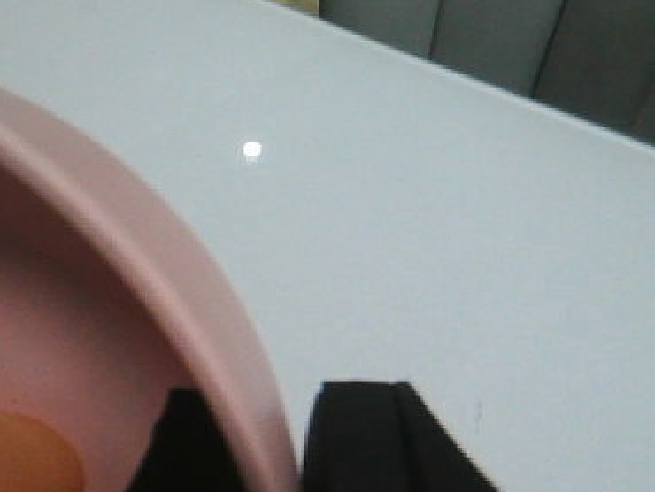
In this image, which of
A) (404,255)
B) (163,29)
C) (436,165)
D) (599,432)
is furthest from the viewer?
(163,29)

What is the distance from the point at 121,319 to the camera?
0.140m

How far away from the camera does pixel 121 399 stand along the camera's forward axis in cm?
15.1

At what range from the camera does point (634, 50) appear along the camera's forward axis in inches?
35.83

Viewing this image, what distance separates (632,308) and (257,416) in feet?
1.515

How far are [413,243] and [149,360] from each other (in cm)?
41.1

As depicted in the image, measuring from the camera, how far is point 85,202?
87 mm

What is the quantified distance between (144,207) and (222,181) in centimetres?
47.4

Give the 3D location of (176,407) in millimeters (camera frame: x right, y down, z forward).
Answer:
(-19, 20, 107)

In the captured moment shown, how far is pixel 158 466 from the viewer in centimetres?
9.8

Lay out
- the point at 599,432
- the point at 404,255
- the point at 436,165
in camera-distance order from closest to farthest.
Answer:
1. the point at 599,432
2. the point at 404,255
3. the point at 436,165

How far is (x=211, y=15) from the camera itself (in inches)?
30.34

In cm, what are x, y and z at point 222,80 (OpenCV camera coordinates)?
(-8.3, -13.1, 68.1)

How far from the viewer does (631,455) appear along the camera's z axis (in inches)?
16.98

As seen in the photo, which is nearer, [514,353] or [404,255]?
[514,353]

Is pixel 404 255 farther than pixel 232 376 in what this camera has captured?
Yes

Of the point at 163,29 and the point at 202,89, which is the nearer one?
the point at 202,89

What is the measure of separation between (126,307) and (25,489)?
0.044 metres

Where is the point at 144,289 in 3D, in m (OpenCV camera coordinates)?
(-0.018, 0.004, 0.085)

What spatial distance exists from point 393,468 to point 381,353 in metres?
0.367

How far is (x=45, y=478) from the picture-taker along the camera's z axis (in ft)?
0.504

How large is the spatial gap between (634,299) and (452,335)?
0.118 m

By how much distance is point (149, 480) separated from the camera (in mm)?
96
